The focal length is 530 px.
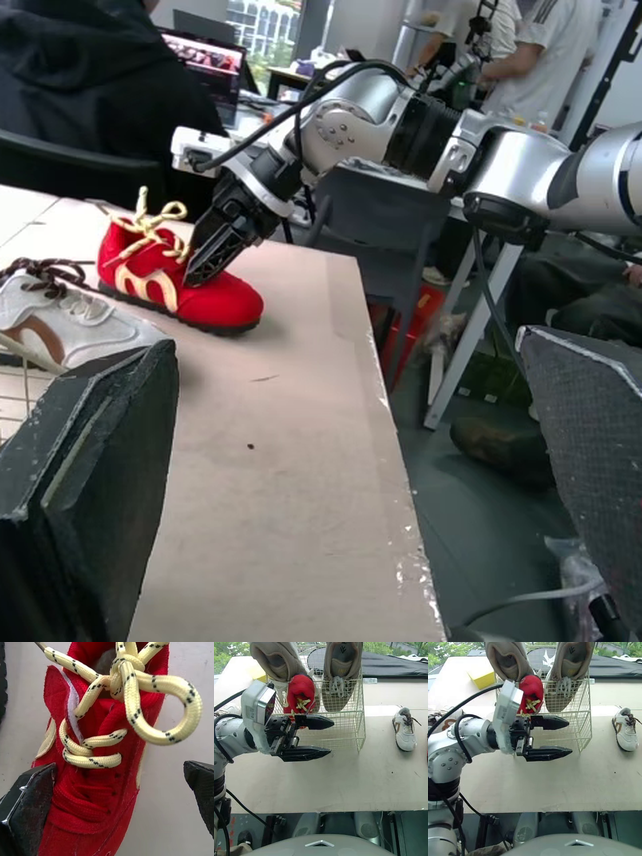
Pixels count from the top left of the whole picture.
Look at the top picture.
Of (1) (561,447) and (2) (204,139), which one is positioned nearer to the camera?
(1) (561,447)

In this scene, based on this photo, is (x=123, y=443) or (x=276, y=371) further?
(x=276, y=371)

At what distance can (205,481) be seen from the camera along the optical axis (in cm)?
32.5

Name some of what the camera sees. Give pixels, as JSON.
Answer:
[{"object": "black chair", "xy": [23, 150]}]

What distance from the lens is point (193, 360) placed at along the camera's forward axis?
1.405 feet

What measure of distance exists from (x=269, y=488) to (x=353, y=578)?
76mm

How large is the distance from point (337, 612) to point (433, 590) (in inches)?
2.45

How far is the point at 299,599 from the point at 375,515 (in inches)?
3.18

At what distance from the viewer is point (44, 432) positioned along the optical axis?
64 mm

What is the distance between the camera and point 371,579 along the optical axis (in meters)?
0.295

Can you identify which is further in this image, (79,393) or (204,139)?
(204,139)

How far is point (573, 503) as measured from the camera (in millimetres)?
86

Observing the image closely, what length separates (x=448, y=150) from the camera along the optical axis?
1.268 feet

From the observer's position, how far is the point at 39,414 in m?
0.067

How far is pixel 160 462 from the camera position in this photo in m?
0.087

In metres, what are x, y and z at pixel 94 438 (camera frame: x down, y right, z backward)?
(0.015, -0.029, -0.065)

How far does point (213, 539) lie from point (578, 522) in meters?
0.246

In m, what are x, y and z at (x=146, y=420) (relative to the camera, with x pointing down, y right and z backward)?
(0.015, -0.026, -0.079)
